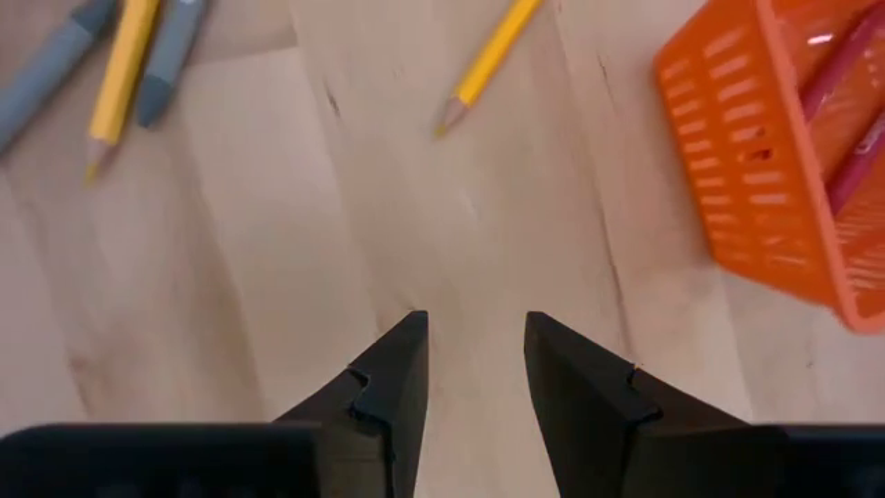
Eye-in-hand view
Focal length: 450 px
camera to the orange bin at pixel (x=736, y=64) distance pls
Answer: ~13.0 cm
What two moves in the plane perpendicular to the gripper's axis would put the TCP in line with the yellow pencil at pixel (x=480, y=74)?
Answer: right by 0.3 cm / up by 5.9 cm
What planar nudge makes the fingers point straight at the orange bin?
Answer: right by 7.5 cm / up by 6.1 cm
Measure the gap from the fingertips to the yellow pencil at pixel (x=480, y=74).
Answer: ~9.1 cm
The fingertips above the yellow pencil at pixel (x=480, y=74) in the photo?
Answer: no
